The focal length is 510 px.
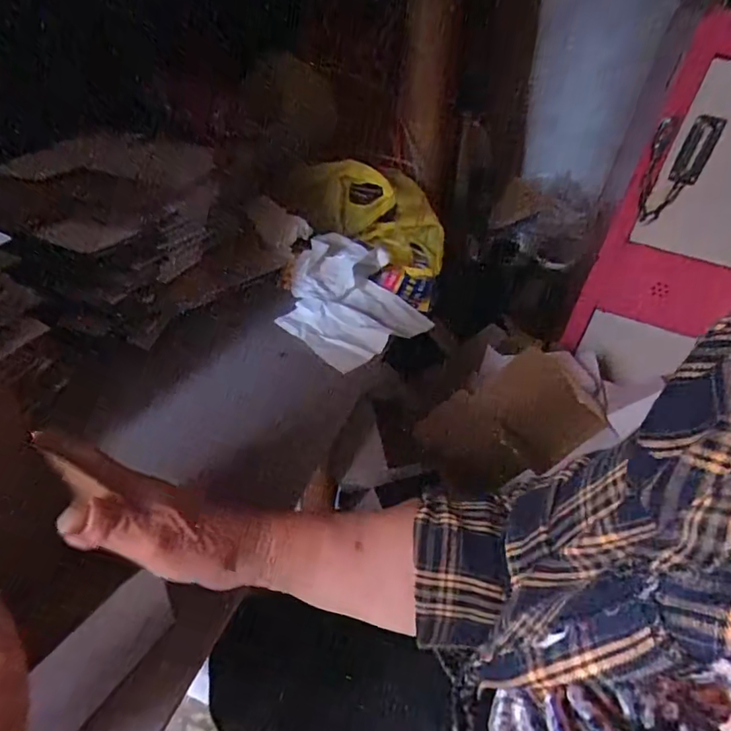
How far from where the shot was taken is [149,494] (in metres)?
0.28

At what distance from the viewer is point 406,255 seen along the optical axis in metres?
0.78

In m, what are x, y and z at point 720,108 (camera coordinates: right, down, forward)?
(0.493, -0.357, 0.708)

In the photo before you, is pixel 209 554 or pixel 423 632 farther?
pixel 423 632

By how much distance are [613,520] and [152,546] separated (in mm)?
220

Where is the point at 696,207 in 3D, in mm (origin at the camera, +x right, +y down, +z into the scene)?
(529, -252, 815)

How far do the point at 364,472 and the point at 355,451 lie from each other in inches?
1.65

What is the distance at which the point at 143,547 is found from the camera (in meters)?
0.26

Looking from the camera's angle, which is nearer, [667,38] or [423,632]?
[423,632]

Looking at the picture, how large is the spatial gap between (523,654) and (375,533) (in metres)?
0.13

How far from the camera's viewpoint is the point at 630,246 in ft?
2.73

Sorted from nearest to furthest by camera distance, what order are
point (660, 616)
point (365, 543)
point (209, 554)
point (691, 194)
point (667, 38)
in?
1. point (660, 616)
2. point (209, 554)
3. point (365, 543)
4. point (667, 38)
5. point (691, 194)

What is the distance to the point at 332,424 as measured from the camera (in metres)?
0.80

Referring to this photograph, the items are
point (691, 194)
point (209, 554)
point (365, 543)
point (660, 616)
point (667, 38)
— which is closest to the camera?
point (660, 616)

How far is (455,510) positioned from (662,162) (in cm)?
70.2

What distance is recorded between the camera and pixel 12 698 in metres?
0.20

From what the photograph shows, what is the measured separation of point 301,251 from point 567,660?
636mm

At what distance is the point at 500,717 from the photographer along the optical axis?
0.670ft

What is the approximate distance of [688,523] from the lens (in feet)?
0.57

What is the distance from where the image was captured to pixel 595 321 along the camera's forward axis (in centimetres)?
91.0

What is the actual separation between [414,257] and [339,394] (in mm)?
238

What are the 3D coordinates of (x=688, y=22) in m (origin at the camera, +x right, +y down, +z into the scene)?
(0.386, -0.409, 0.609)

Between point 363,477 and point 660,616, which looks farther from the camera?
point 363,477
